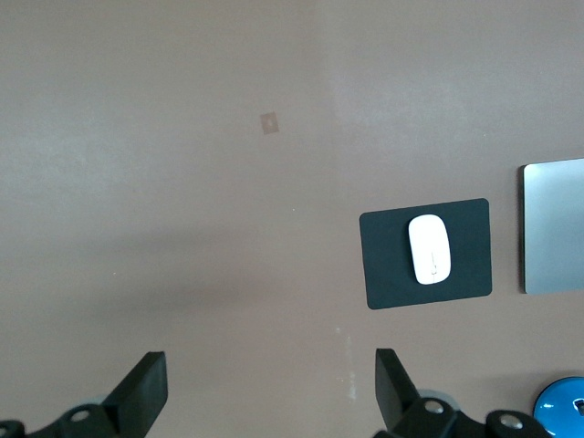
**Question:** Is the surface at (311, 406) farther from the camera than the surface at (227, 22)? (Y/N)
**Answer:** Y

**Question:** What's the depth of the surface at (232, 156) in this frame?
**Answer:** 21.4 inches

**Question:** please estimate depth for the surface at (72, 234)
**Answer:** 22.1 inches

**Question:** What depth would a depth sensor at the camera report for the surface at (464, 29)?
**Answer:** 20.2 inches

